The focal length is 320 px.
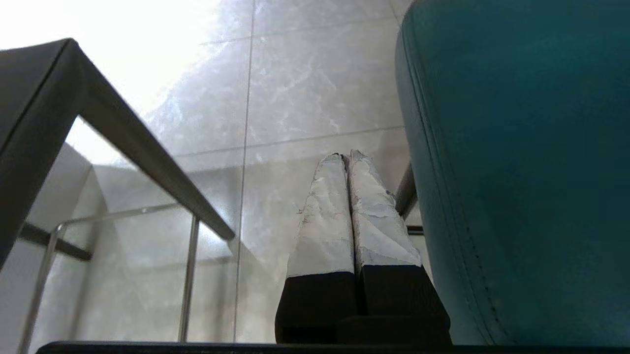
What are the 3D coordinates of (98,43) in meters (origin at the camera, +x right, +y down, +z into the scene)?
(-0.971, -0.620, 1.416)

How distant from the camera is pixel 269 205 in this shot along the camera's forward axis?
860mm

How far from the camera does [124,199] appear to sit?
0.917 metres

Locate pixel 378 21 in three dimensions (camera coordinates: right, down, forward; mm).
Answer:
(252, -638, 1268)

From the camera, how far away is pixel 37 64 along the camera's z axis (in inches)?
12.45

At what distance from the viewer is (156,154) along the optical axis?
49.6cm

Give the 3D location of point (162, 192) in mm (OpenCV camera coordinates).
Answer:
(-438, 32, 915)

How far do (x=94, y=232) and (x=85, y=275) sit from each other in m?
0.120

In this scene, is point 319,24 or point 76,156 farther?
point 319,24

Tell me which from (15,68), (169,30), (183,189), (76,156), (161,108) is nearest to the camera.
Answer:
(15,68)

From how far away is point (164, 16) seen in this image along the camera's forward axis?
4.842 ft

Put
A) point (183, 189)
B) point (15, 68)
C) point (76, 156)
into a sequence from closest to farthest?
point (15, 68) → point (183, 189) → point (76, 156)

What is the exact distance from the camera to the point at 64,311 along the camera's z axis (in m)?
0.750

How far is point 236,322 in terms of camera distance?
2.307 feet

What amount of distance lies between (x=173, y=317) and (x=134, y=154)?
435 millimetres

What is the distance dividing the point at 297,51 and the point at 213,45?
361 millimetres

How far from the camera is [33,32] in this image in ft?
5.018

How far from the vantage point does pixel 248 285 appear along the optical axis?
744 mm

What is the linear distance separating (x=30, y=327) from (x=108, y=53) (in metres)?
1.167

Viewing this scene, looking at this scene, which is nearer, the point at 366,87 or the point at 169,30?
the point at 366,87

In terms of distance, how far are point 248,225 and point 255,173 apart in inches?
6.58

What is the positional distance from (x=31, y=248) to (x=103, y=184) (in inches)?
9.84

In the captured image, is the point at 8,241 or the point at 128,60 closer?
the point at 8,241
